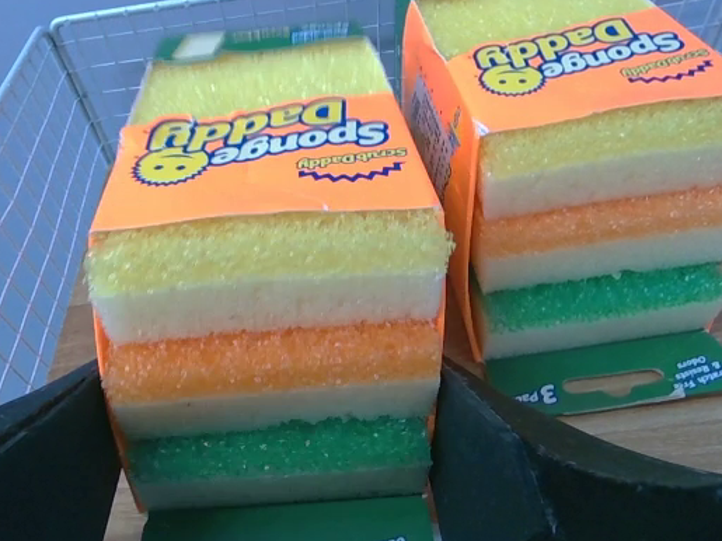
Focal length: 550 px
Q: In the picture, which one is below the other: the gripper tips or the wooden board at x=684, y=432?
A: The wooden board at x=684, y=432.
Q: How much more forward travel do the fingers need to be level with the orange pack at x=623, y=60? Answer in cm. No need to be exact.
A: 7 cm.
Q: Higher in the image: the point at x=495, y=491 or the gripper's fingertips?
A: The gripper's fingertips.
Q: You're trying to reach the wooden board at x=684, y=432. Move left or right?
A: Right.
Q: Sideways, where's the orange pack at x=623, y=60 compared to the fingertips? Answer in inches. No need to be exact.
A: Right by 4 in.
